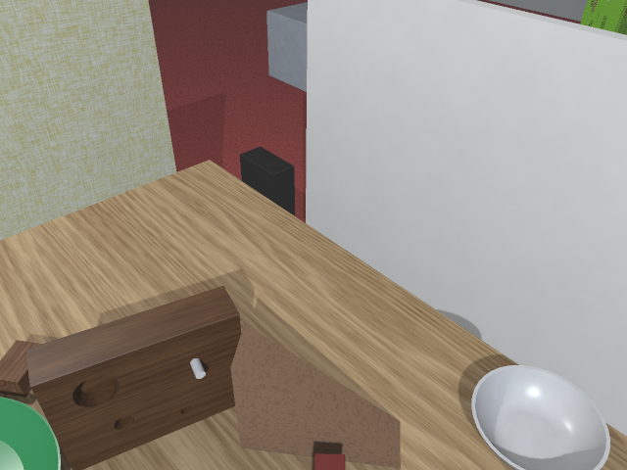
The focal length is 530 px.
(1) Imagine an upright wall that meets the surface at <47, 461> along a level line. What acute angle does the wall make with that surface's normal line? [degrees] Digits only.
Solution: 26
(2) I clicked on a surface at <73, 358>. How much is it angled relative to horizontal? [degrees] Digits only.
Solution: 0
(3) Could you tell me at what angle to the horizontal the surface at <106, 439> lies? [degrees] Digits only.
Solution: 90
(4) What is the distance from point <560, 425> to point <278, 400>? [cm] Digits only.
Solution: 25.4
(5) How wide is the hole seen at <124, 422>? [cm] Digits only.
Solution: 1.6
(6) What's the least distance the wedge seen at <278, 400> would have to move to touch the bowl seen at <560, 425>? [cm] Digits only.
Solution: 6.4
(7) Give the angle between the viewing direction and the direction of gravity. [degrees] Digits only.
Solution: 52
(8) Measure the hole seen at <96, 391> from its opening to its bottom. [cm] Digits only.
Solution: 1.5
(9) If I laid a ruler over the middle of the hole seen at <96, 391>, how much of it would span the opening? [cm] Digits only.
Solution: 3.3
